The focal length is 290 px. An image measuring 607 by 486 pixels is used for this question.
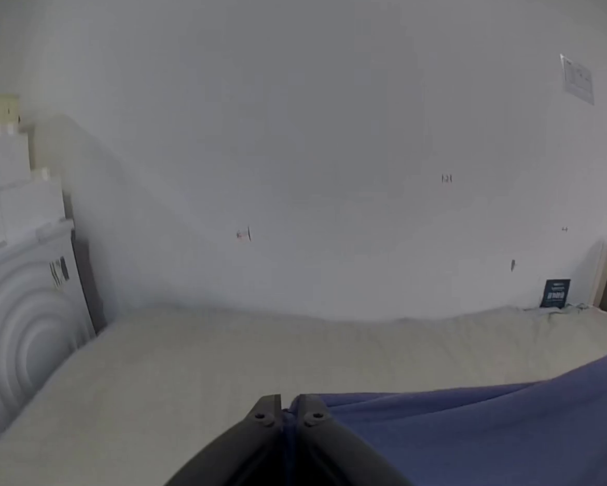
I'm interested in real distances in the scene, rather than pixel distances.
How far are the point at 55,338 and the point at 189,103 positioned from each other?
0.857 metres

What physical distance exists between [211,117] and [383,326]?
84.3 cm

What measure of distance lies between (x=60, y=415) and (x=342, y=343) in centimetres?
75.2

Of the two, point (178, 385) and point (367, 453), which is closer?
point (367, 453)

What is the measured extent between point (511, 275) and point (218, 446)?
1.218 meters

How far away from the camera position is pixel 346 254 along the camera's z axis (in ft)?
3.080

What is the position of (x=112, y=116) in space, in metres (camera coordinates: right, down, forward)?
(-0.642, -0.450, 0.817)

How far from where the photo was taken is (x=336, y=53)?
776 mm

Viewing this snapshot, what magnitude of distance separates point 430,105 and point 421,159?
0.586ft

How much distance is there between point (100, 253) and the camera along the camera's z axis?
0.945 m

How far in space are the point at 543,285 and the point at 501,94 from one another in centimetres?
77.4

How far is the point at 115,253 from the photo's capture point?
0.945 metres

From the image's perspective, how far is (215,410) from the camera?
20.56 inches

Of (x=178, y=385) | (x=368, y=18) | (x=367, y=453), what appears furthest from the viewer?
(x=368, y=18)

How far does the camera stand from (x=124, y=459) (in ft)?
1.195

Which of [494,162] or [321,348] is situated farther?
[494,162]

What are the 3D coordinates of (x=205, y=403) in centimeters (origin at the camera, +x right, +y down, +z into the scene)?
(-20.7, 33.8, 54.0)

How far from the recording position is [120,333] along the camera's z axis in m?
0.765

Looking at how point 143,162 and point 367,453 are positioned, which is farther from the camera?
point 143,162

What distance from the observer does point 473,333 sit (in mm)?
822

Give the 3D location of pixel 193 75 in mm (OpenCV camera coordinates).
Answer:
(-333, -533, 790)

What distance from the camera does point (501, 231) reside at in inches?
36.08

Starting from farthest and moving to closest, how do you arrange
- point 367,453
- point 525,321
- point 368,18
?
point 525,321 → point 368,18 → point 367,453
